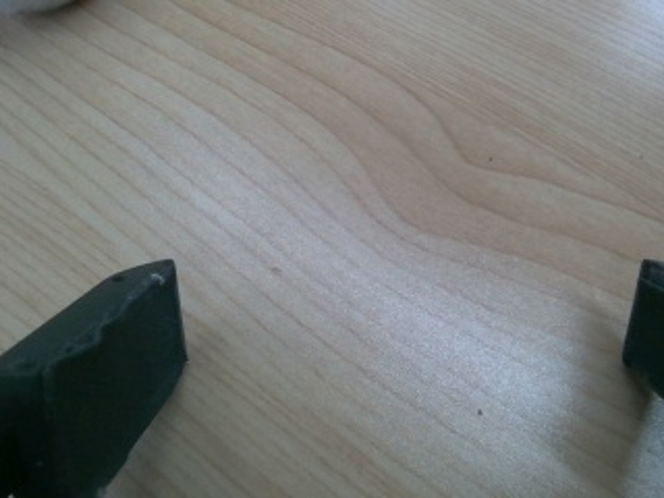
I want the one farther from the camera, point (169, 104) or point (584, 384). Point (169, 104).
Is it point (220, 94) or point (218, 258) that's closer to the camera? Point (218, 258).
Which is further into the scene, point (459, 324) or point (374, 48)? Point (374, 48).
Say the depth of point (241, 210). (Unit: millimeters) No need to be exact. 116 mm.
Say how far point (459, 324) is from point (374, 48). (Unit: millimeters) No need to be exact. 89 mm.
What's the distance between point (169, 104) and point (241, 210), in millimeters? No need to be exact. 43 mm.
